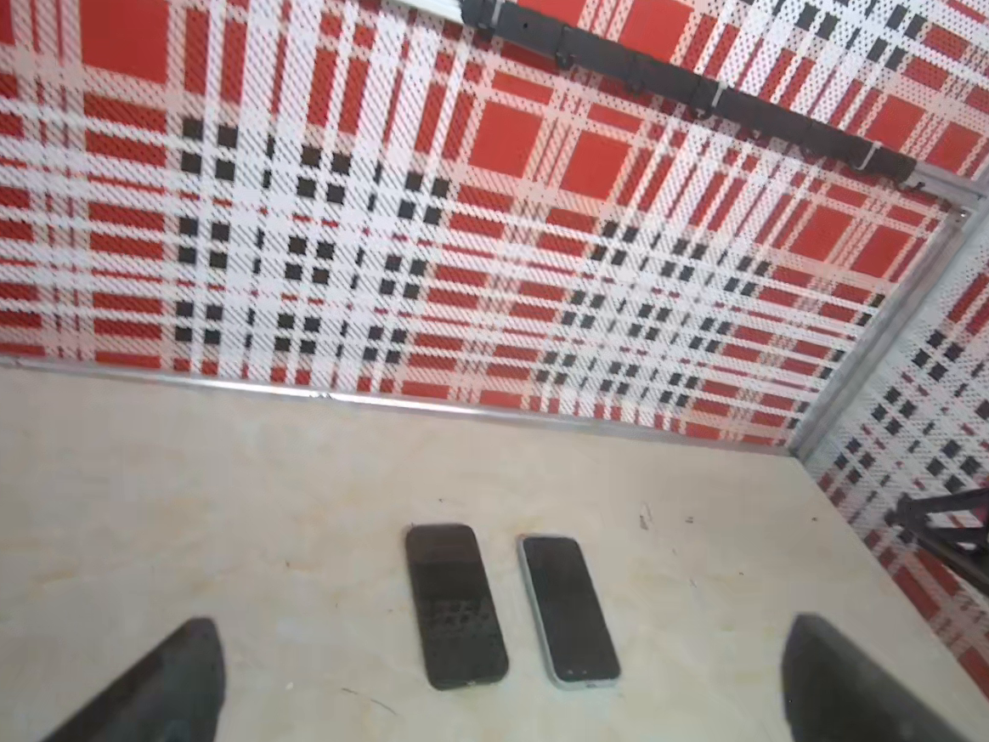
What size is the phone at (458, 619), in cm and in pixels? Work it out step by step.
Physical size ≈ 14.4 cm
Edges: (443, 525), (470, 684)
Size in pixels = sqrt((470 - 443)^2 + (684 - 525)^2) = 161 px
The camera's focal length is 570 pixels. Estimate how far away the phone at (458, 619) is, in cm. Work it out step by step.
Depth = focal length * physical size / size in pixels = 570 * 14.4 / 161 = 51.0 cm
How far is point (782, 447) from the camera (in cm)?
99.4
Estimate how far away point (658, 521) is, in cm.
73.3
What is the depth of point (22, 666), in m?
0.402
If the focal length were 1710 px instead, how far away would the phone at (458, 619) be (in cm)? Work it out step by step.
Depth = focal length * physical size / size in pixels = 1710 * 14.4 / 161 = 152.9 cm
